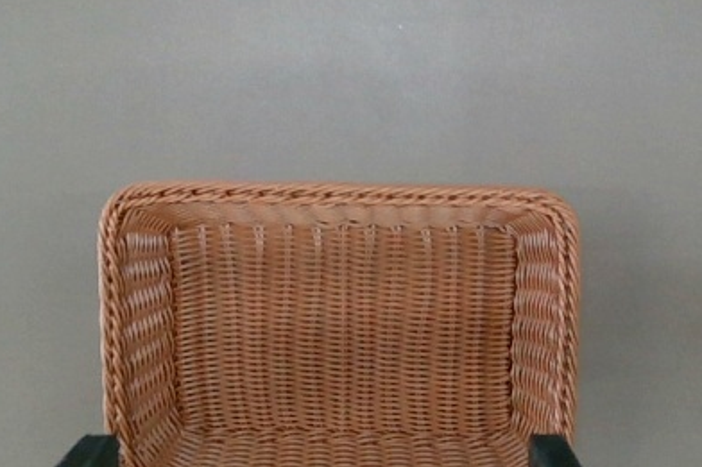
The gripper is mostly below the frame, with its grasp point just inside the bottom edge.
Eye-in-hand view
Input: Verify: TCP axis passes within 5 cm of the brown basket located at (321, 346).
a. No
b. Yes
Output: a
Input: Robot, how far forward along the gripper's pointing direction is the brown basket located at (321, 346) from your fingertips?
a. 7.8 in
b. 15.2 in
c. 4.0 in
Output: b
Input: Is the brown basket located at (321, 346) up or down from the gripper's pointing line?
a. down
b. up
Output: a
